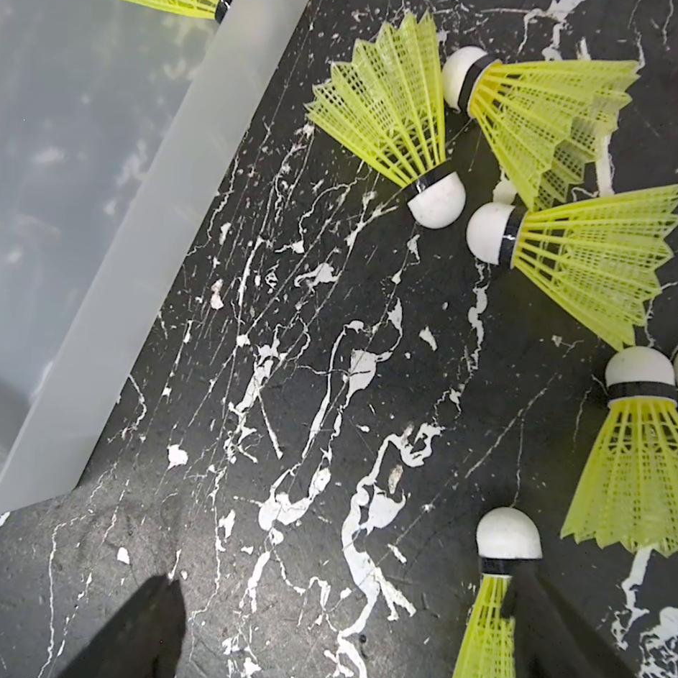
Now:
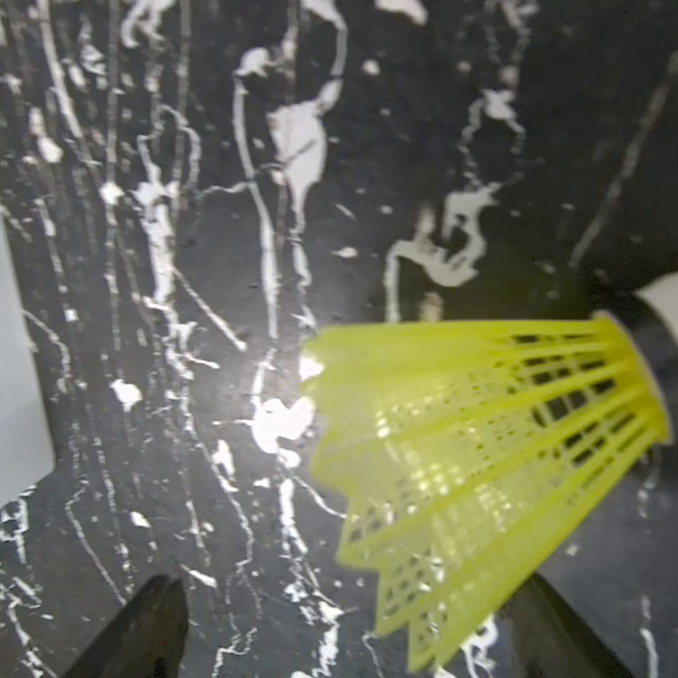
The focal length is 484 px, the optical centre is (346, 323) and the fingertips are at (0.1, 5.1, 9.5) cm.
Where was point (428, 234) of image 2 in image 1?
[407, 436]
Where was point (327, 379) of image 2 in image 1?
[325, 493]
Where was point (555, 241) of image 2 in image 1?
[461, 463]
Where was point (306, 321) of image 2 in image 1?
[327, 455]
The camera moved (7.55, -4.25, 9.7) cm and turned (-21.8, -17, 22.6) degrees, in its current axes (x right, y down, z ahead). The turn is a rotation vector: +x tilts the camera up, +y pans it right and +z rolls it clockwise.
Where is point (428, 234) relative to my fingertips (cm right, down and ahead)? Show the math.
Same point in image 1: (407, 436)
Lens distortion: small
With the camera's turn undone = (407, 436) rotated by (21.8, 17, -22.6) degrees = (566, 189)
Disparity in x = 566 - 428 = 138 px
Pixels from centre = 566 - 346 = 220 px
Depth = (focal length * move right - pixels from centre * move ahead) / disparity = (484 * 7.55 - 220 * 9.7) / 138 = (3654.2 - 2134) / 138 = 1520.2 / 138 = 11.0 cm
Right of the camera = (x - centre x) * depth / focal length = (428 - 346) * 11.0 / 484 = 1.9 cm
Down from the camera = (y - centre y) * depth / focal length = (234 - 323) * 11.0 / 484 = -2.0 cm
From the fingertips = (right, down, depth) - fingertips = (1.9, -2.0, 11.0) - (0.1, 5.1, 9.5) = (1.8, -7.1, 1.5) cm
Between the fingers? no
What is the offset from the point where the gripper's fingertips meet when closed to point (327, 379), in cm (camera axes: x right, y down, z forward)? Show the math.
Same point in image 1: (325, 493)
Lens distortion: small
With the camera's turn undone = (325, 493) rotated by (21.8, 17, -22.6) degrees = (498, 275)
Disparity in x = 498 - 327 = 171 px
Pixels from centre = 498 - 346 = 152 px
Depth = (focal length * move right - pixels from centre * move ahead) / disparity = (484 * 7.55 - 152 * 9.7) / 171 = (3654.2 - 1474.4) / 171 = 2179.8 / 171 = 12.7 cm
Right of the camera = (x - centre x) * depth / focal length = (327 - 346) * 12.7 / 484 = -0.5 cm
Down from the camera = (y - centre y) * depth / focal length = (379 - 323) * 12.7 / 484 = 1.5 cm
From the fingertips = (right, down, depth) - fingertips = (-0.5, 1.5, 12.7) - (0.1, 5.1, 9.5) = (-0.6, -3.6, 3.2) cm
Between the fingers? no
